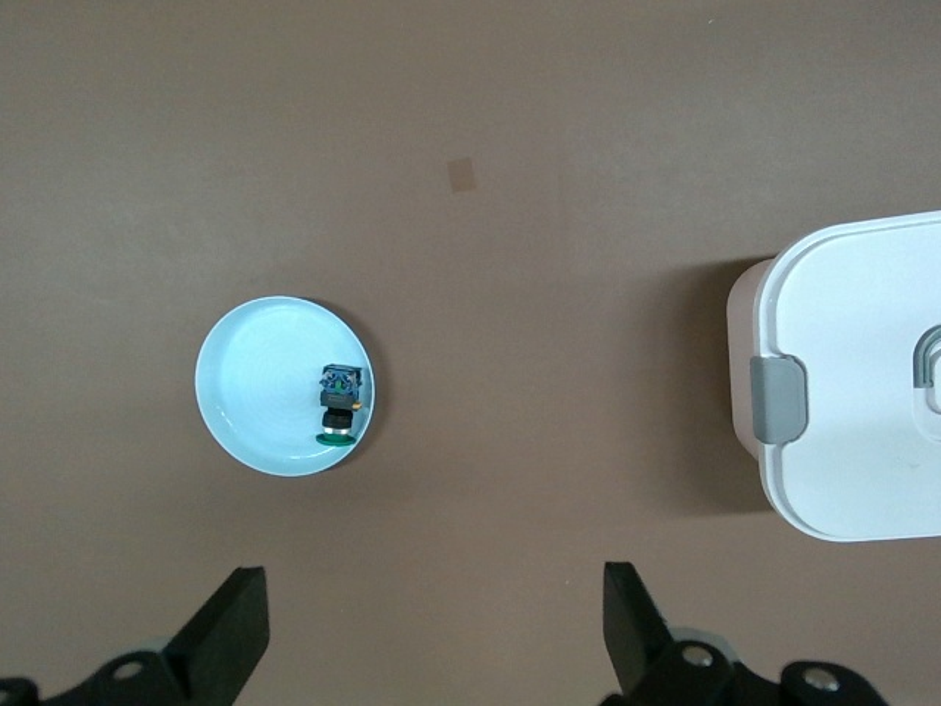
Prompt: Between the green cap near (340, 403) and the white box near (854, 383), which is at greater depth?
Response: The green cap is the farther one.

Prompt: Give me the width of the light blue plate near (256, 366), please.
Response: About 187mm across.

Prompt: Tell me how far it is between the green cap near (340, 403) and the white box near (854, 383).
Response: Around 433mm, point to point.

